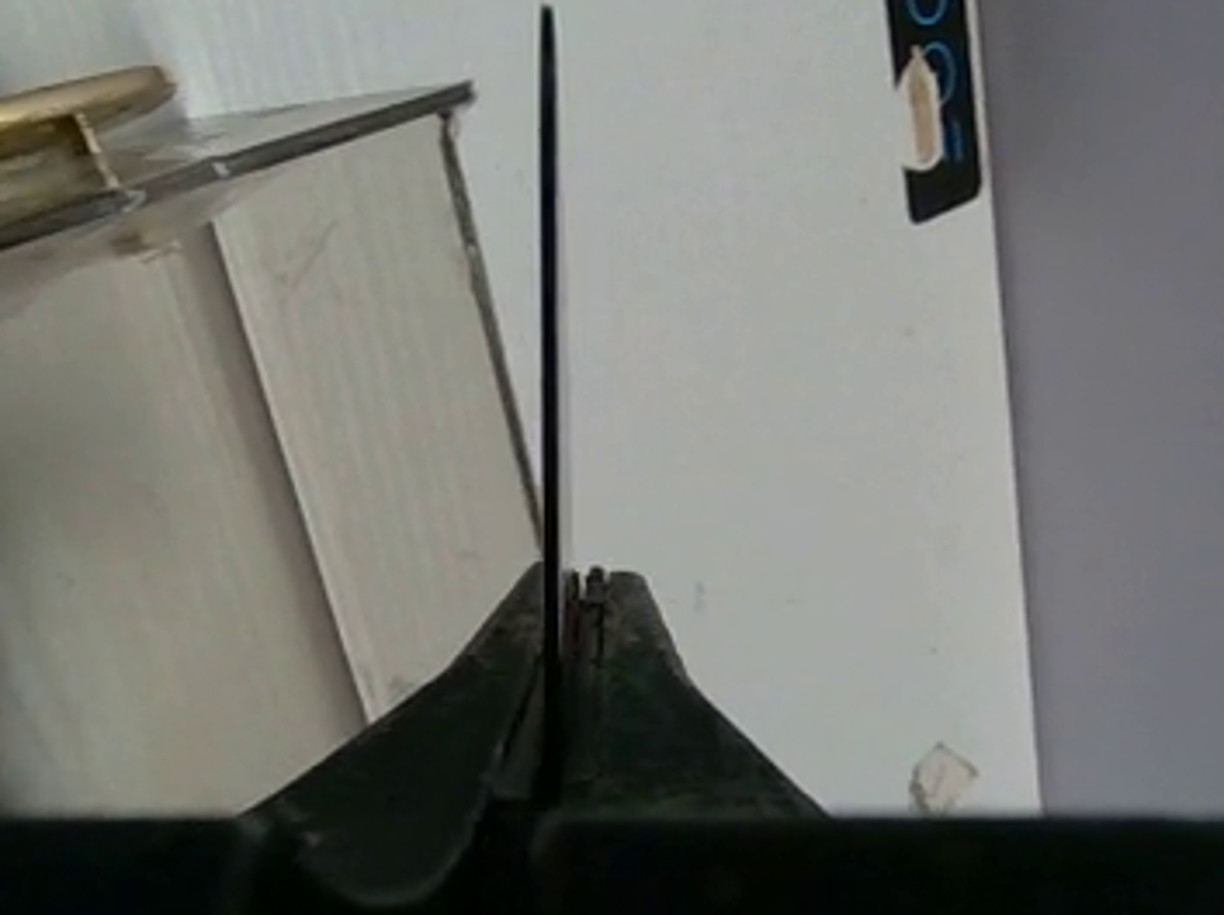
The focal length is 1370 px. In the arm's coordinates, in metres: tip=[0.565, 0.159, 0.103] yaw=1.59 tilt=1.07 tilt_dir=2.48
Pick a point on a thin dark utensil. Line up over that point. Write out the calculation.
Thin dark utensil: pixel (549, 299)
Spot straight below the gripper: (186, 512)
Gap right in the picture ≈ 0.071 m
Gap up in the picture ≈ 0.030 m
Picture right, in the arm's axes = (cos(yaw), sin(yaw)) = (cos(1.59), sin(1.59)) = (-0.019, 1.000)
Picture up, in the arm's axes = (-sin(yaw), cos(yaw)) = (-1.000, -0.019)
Move = gap right * picture right + gap up * picture up = 0.071 * (-0.019, 1.000) + 0.030 * (-1.000, -0.019) = (-0.031, 0.070) m
Target = tip + move = (0.565, 0.159) + (-0.031, 0.070) = (0.534, 0.229) m
Distance to move = sqrt((-0.031)^2 + 0.070^2) = 0.077 m
Lined up before moving (within 0.02 m)? 0.077 >= 0.02, so no
